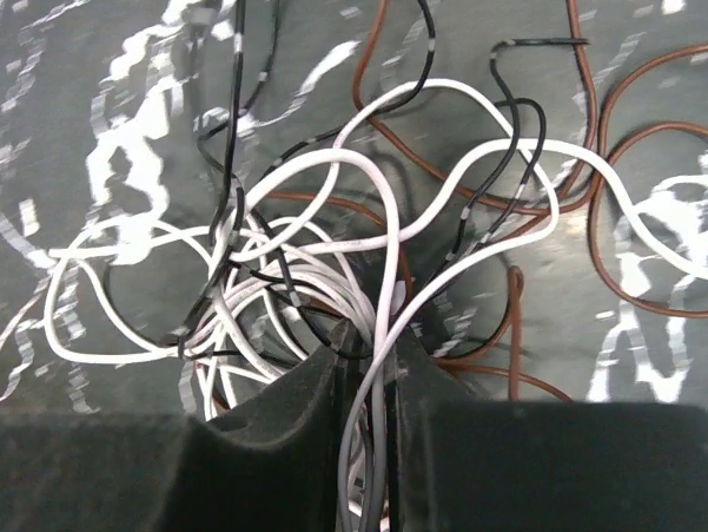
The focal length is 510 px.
Operator: does the spot at (689, 139) exceed 300 millimetres in distance from the camera
Answer yes or no.
Robot: No.
Operator: Is the spot at (38, 159) less than 300 millimetres from the camera? Answer yes or no.
Robot: Yes.
Operator: What is the depth value of the spot at (508, 237) (millimeters)? Just the number.
Robot: 142
Operator: Quick one: depth of the spot at (72, 165) (millimeters)? Just the number.
Robot: 164
Operator: For this image, determine the depth of the spot at (277, 343). In millimeters, please. Just the number.
Robot: 162
Operator: Please give distance of the spot at (24, 188) from the spot at (277, 343). In millimeters, please. Just the number.
Robot: 94
